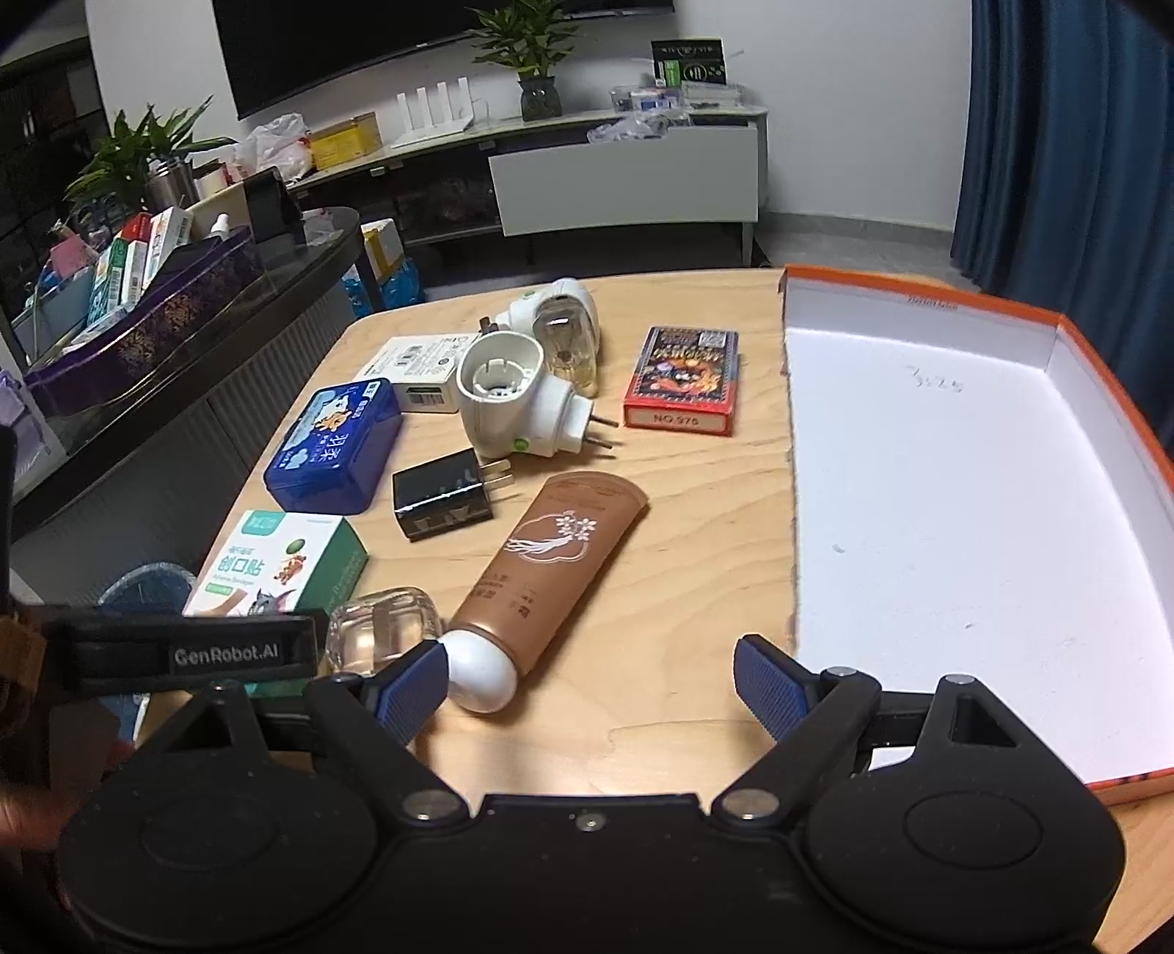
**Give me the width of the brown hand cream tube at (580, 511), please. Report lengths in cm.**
3.6 centimetres, roughly.

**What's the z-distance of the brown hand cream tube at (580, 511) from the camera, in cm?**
23.2 centimetres.

